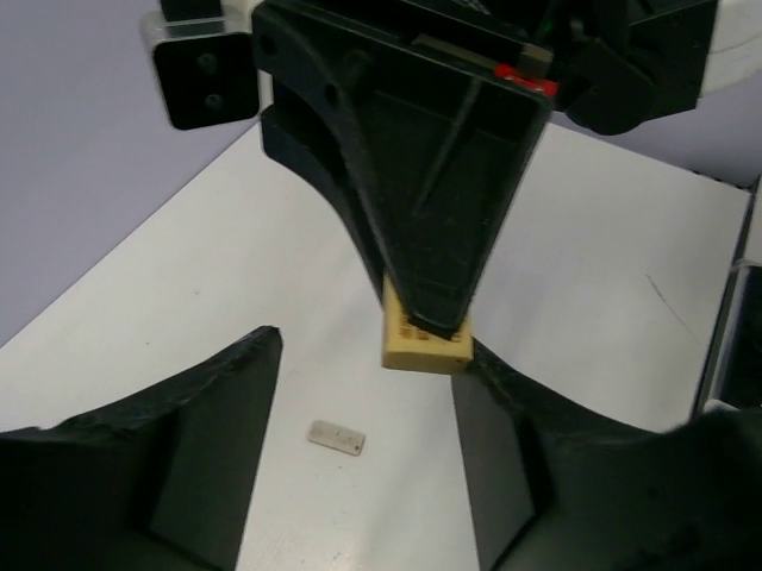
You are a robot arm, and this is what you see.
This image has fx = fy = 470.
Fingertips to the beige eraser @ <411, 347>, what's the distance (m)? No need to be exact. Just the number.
0.03
